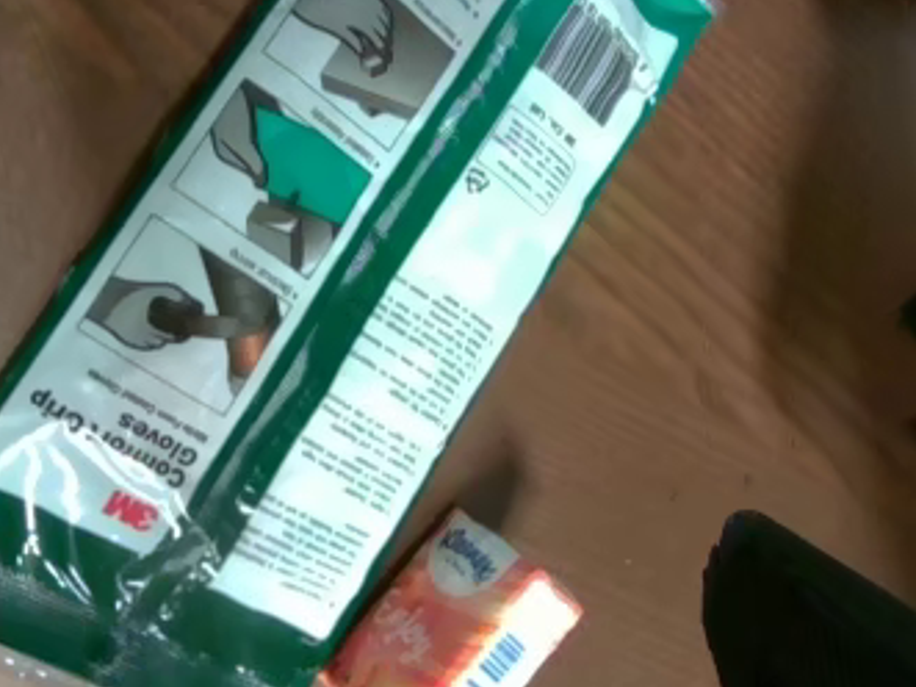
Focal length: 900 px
In the pointing direction, the distance still to close between the jaws and the barcode at (588, 59) is 9.1 in.
From where the picture was taken, the green pack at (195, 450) is about 10.4 in away.
With respect to the fingers, the green pack is located on the left.
With respect to the gripper tips, the lateral displacement of the barcode at (588, 59) is 3.2 in right.
